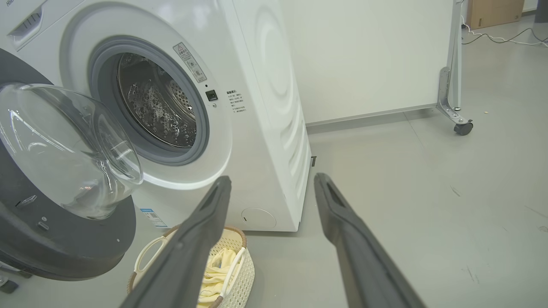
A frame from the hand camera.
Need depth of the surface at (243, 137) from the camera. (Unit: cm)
47.7
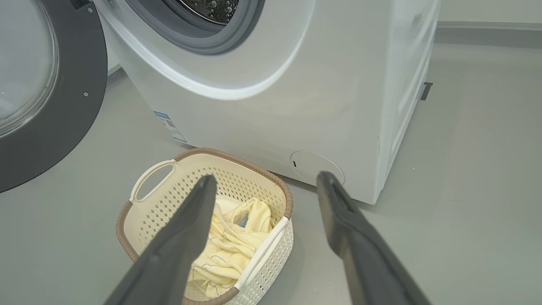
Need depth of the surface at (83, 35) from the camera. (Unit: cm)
43.5
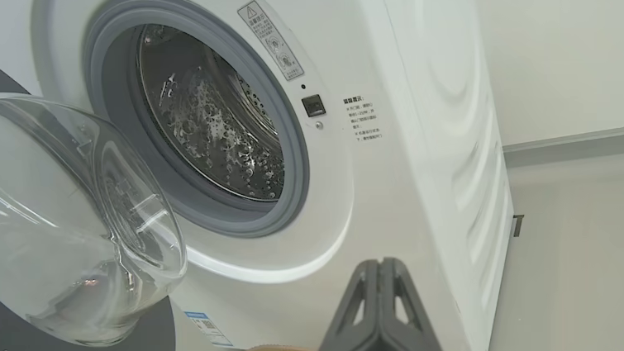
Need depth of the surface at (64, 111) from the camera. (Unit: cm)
49.5
